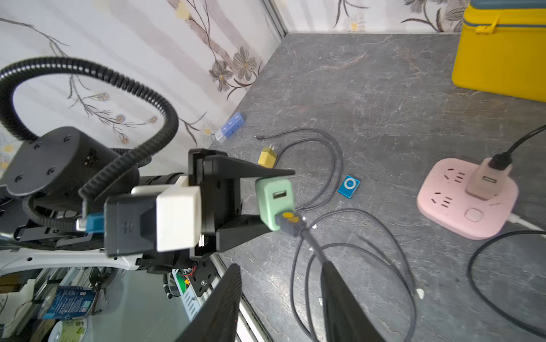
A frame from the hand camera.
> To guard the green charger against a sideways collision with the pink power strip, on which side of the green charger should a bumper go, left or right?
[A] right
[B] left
[A]
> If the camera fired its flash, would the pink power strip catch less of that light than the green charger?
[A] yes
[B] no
[A]
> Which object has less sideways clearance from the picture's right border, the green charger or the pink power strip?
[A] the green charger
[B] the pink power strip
[B]
